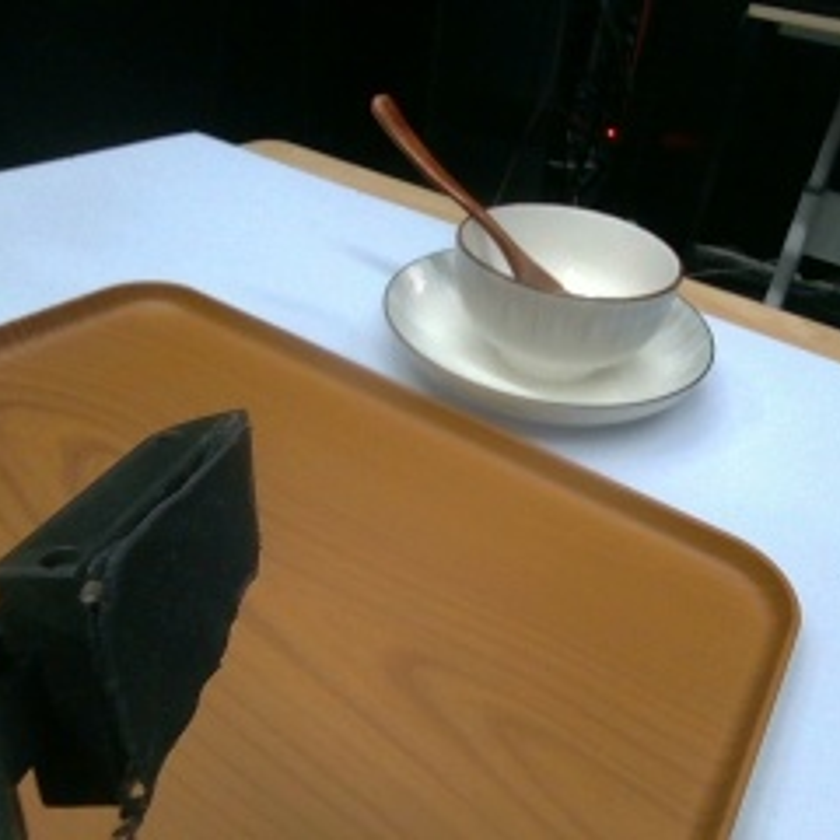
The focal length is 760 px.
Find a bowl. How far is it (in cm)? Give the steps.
Position in the image: (561, 334)
Edges: (460, 292), (677, 292)
Span in the image = 677 - 460 = 217 px
Physical span ≈ 10.3 cm
Distance from the camera = focal length · physical span / span in the image = 760 · 10.3 / 217 = 36.1 cm
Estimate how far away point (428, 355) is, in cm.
37.2
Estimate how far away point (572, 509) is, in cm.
32.6
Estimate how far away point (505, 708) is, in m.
0.243
